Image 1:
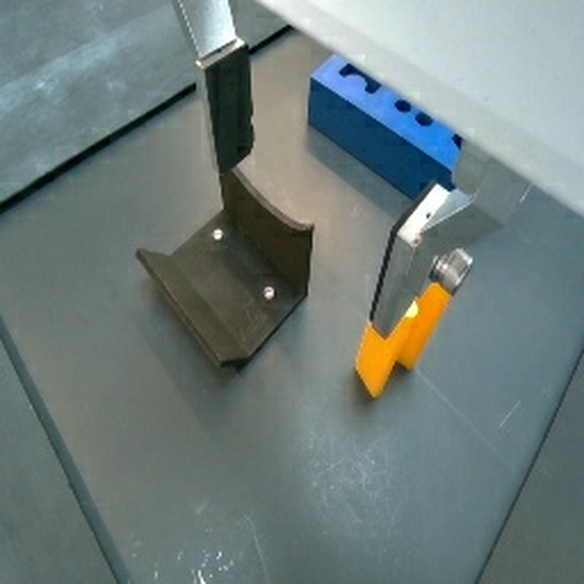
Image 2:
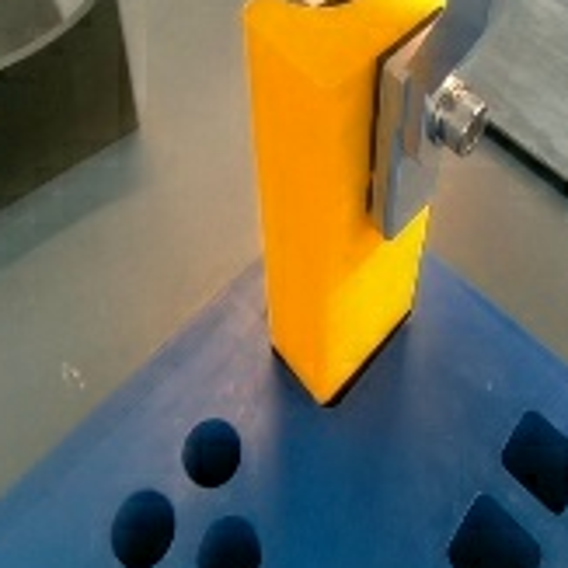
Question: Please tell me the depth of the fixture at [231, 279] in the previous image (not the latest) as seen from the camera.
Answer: 13.5 in

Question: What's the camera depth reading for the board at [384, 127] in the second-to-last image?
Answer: 15.1 in

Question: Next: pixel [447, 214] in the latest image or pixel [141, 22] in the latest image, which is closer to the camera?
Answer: pixel [447, 214] in the latest image

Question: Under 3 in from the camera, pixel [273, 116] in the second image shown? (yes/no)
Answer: no

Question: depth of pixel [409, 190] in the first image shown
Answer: 15.7 in

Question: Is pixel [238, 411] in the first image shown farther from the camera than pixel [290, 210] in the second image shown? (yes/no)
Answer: yes

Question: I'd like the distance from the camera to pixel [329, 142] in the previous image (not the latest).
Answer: 17.5 in

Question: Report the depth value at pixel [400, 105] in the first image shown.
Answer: 16.1 in

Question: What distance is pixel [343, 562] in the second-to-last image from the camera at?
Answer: 9.8 in

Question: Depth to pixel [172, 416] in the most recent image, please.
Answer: 7.2 in

